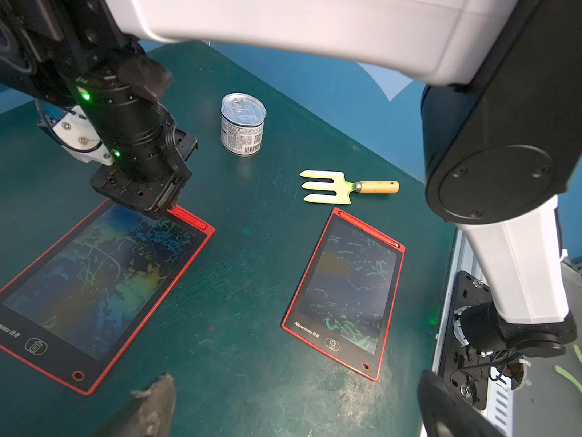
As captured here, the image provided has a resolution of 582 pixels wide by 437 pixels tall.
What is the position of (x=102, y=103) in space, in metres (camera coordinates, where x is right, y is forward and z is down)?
(-0.127, 0.174, -0.072)

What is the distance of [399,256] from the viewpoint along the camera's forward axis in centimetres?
41.3

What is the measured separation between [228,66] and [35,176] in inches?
15.75

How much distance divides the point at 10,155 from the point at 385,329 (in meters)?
0.563

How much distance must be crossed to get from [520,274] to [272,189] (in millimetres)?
326

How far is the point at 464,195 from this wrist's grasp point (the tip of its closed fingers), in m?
0.138

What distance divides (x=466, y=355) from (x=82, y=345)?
0.498 meters

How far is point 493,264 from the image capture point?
20.4 cm

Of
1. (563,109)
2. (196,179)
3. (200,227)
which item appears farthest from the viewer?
(196,179)

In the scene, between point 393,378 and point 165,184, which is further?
point 393,378

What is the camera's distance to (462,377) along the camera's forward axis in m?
0.330

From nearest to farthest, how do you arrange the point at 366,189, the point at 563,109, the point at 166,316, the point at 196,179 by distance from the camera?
the point at 563,109 → the point at 166,316 → the point at 196,179 → the point at 366,189

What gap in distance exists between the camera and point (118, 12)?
0.413 feet

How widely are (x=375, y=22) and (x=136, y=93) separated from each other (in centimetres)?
15.5

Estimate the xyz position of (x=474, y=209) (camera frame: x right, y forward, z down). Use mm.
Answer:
(117, 154, -5)

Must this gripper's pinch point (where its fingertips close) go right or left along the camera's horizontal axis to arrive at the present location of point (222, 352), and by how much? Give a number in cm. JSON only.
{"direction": "left", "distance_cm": 8.3}

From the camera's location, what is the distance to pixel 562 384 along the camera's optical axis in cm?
36.6

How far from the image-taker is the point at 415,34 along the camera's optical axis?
0.361 ft

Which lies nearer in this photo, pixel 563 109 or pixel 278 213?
pixel 563 109

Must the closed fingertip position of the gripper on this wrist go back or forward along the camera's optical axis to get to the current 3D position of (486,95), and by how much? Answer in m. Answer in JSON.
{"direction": "forward", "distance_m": 0.019}

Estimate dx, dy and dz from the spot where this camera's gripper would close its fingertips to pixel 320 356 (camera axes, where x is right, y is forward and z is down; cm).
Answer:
(3.6, 21.1, 10.9)

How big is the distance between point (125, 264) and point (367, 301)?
1.081 ft

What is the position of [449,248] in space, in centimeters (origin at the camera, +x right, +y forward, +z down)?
(30.0, 45.4, 5.5)

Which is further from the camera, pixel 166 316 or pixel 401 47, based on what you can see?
pixel 166 316

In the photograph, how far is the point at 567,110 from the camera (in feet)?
0.343

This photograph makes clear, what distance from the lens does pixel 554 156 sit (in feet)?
0.379

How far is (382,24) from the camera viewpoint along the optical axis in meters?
0.111
